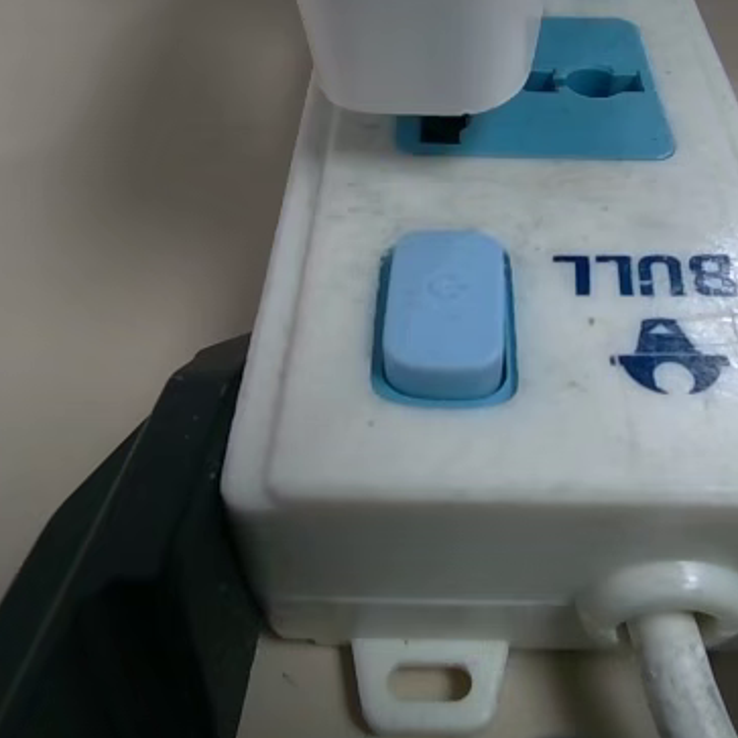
will need to grip the switch @ (448, 279), how wide is it
(Unit: cm)
Answer:
1.1 centimeters.
What's the 3D distance the power strip @ (682, 458) to the switch @ (448, 279) in cm?
Answer:
2.7 centimeters.
What is the depth value of the switch @ (448, 279) in cm?
Answer:
7.8 centimeters.
